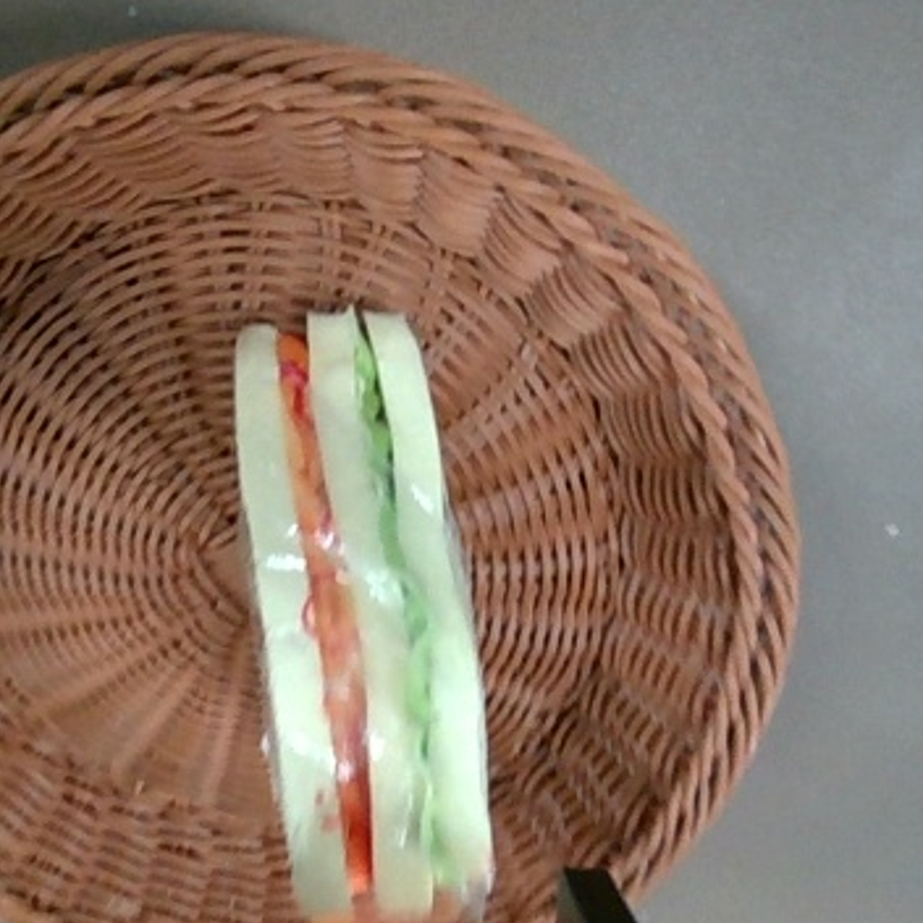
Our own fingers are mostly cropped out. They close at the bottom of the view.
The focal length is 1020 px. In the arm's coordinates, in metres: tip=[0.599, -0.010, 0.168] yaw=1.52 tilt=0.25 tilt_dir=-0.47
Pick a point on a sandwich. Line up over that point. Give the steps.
Sandwich: pixel (357, 625)
Spot straight below the gripper: (323, 652)
Gap right in the picture: about 0.008 m
Gap up in the picture: about 0.005 m
Picture right, in the arm's axes = (cos(yaw), sin(yaw)) = (cos(1.52), sin(1.52)) = (0.051, 0.999)
Picture up, in the arm's axes = (-sin(yaw), cos(yaw)) = (-0.999, 0.051)
Move = gap right * picture right + gap up * picture up = 0.008 * (0.051, 0.999) + 0.005 * (-0.999, 0.051) = (-0.005, 0.008) m
Goal = tip + move = (0.599, -0.010) + (-0.005, 0.008) = (0.594, -0.002) m
Length of the move = sqrt((-0.005)^2 + 0.008^2) = 0.009 m
Already lined up (within 0.02 m)? 0.009 < 0.02, so yes
